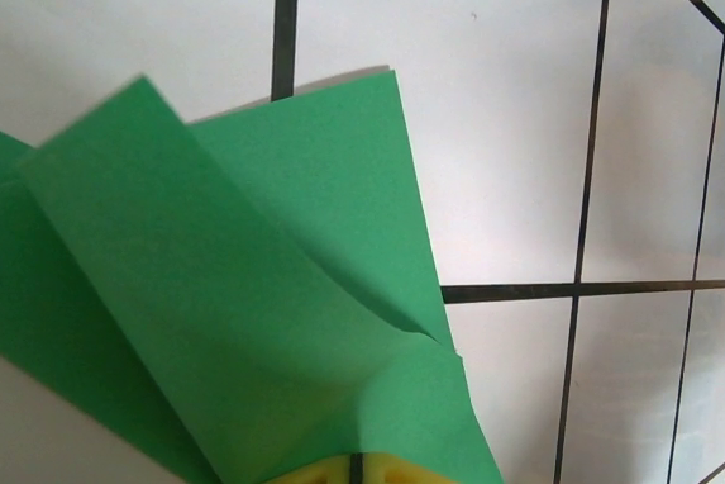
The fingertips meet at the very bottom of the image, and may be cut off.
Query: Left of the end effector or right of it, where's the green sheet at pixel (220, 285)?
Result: The answer is left.
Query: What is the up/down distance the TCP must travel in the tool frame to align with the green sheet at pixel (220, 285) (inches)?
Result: Roughly 1.6 in up.
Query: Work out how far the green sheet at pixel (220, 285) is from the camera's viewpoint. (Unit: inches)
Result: The depth is 2.8 in.
